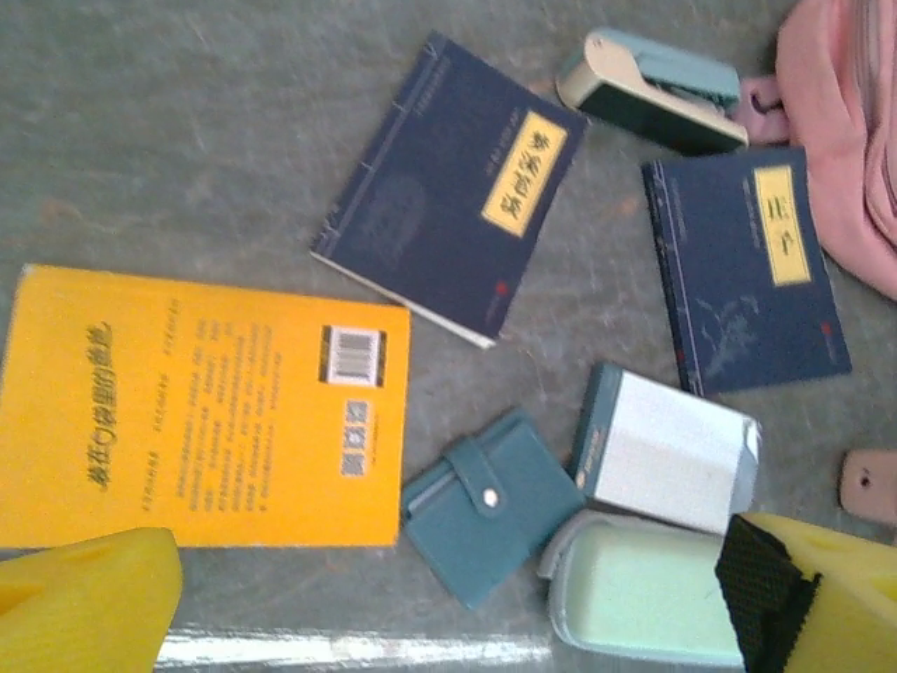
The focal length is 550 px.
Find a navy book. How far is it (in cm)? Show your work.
Position in the image: (437, 216)
Edge pixels: (371, 141), (538, 233)
Size in pixels = √((538 - 371)² + (233 - 141)²) = 191 px
Physical size ≈ 12.7 cm
Distance = focal length · physical size / size in pixels = 550 · 12.7 / 191 = 36.6 cm
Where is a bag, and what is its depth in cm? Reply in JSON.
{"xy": [836, 70], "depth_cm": 43.1}
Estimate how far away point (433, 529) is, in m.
0.334
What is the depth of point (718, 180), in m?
0.429
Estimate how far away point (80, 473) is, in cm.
27.8
